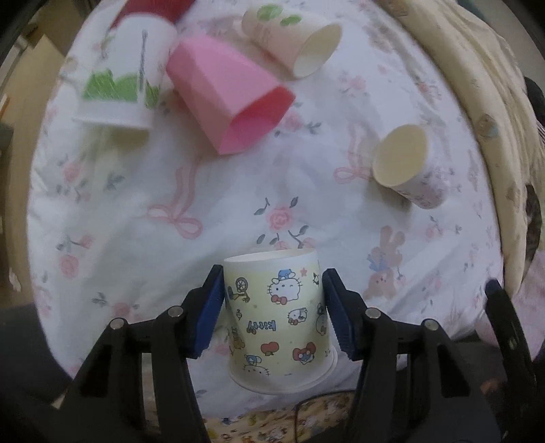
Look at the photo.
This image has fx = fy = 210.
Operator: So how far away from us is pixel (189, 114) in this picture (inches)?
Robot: ~5.9 in
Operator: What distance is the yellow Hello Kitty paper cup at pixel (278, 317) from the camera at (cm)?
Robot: ~9.1 cm
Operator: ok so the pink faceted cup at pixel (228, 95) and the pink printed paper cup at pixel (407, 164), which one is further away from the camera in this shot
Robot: The pink printed paper cup
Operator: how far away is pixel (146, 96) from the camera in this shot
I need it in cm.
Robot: ~10.2 cm
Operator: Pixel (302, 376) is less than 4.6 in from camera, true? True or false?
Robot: True
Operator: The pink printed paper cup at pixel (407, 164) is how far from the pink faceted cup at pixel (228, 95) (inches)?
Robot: ~5.9 in
